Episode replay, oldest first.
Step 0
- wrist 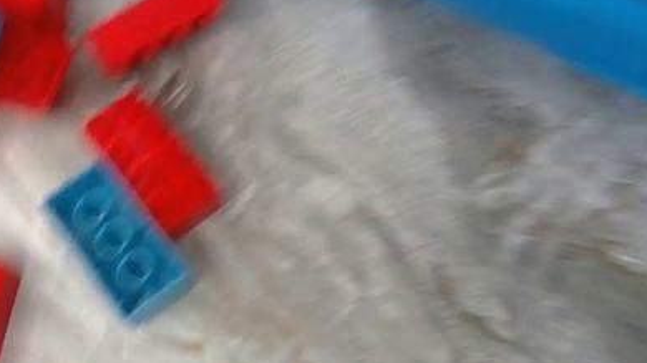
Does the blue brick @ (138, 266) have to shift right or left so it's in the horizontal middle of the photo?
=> Right
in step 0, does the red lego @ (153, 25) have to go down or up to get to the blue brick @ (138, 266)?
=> Down
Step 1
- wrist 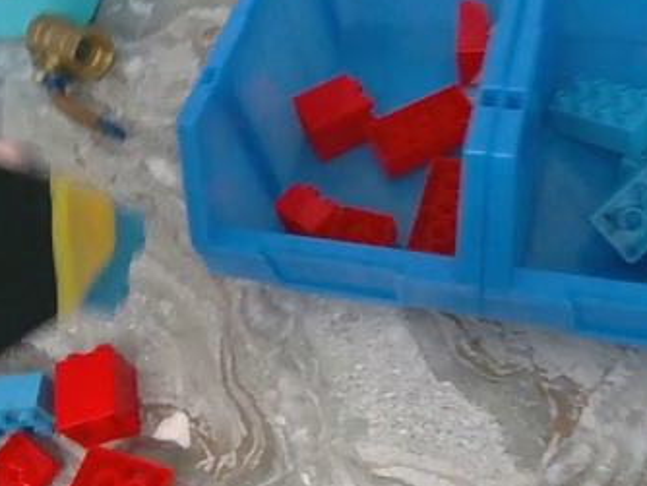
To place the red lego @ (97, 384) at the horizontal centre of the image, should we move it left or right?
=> Right
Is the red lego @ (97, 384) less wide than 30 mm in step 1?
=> No
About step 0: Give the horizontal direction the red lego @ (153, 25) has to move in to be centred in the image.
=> Right
